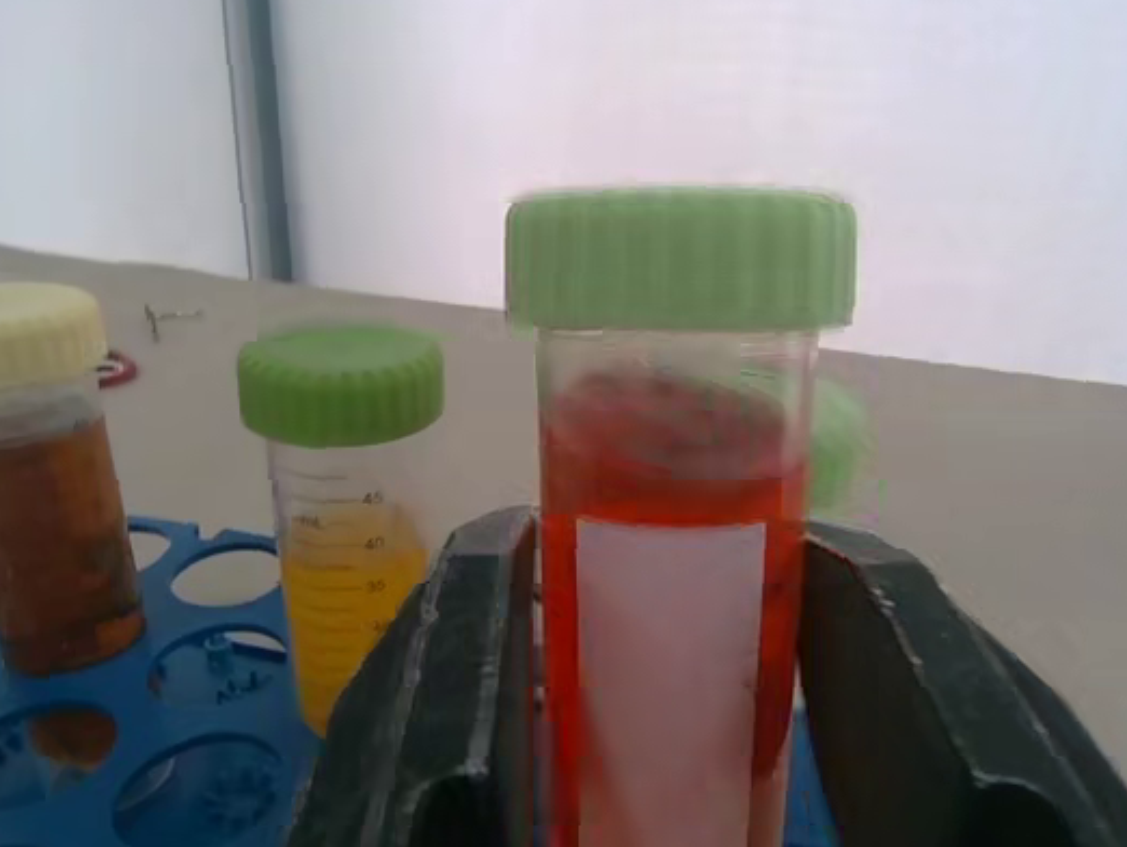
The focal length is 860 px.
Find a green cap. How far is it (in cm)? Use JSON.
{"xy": [609, 260], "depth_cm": 7.2}
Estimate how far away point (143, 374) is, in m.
0.459
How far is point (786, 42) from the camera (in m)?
0.744
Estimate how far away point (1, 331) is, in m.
0.148
